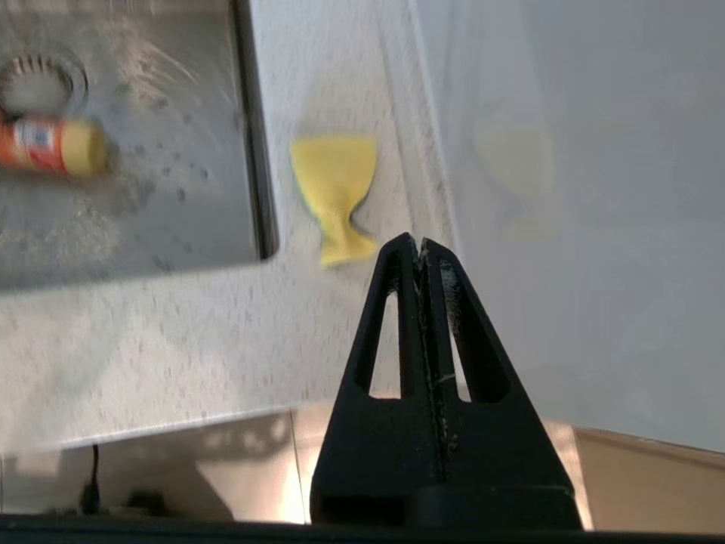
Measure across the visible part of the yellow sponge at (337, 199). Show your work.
True size ≈ 10.1 cm
Opposite edges: (332, 133), (342, 264)
Size in the image = sqrt((342 - 332)^2 + (264 - 133)^2) = 131 px
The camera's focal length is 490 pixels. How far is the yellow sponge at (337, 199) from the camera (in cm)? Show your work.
Depth = focal length * true size / size in the image = 490 * 10.1 / 131 = 37.8 cm
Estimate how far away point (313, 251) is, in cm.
36.4
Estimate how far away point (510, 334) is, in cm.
27.7
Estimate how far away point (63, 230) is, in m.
0.554
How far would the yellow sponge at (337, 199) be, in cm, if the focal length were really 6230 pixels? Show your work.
Depth = focal length * true size / size in the image = 6230 * 10.1 / 131 = 480.3 cm
